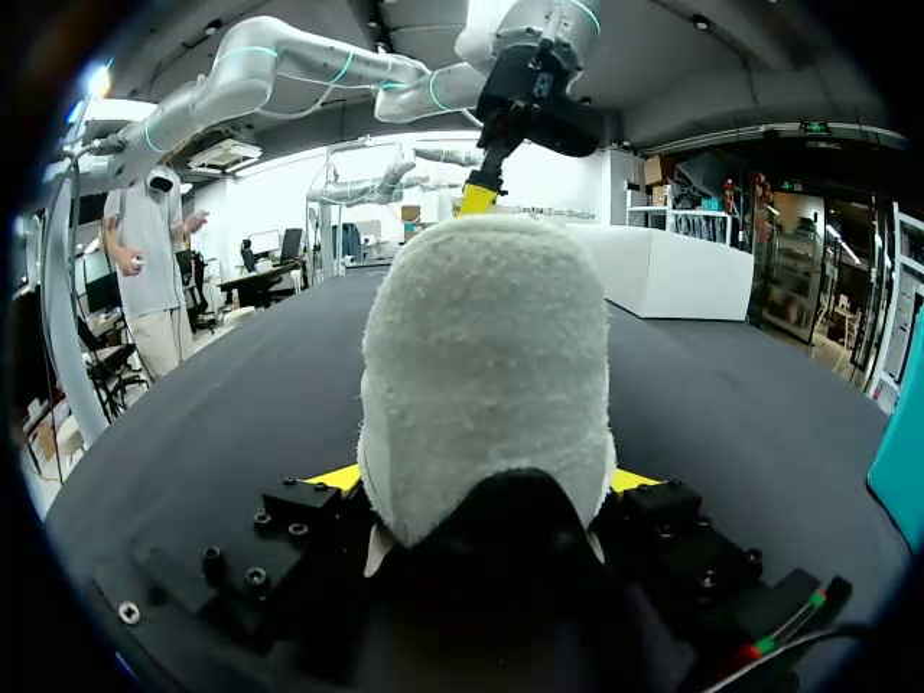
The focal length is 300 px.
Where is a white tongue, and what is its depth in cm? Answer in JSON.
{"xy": [485, 378], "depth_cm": 6.5}
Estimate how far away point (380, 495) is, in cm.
7.0
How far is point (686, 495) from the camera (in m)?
0.067
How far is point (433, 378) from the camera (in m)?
0.065
